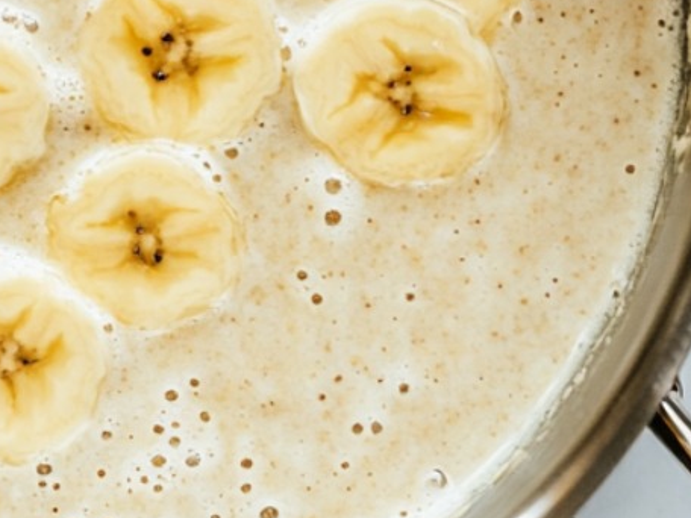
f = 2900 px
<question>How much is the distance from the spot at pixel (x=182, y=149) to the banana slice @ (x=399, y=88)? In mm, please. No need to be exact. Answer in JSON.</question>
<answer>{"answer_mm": 36}</answer>
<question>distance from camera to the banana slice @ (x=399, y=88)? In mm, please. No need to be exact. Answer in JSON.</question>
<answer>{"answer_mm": 460}</answer>
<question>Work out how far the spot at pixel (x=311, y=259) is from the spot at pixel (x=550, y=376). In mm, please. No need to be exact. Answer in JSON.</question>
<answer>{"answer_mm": 44}</answer>
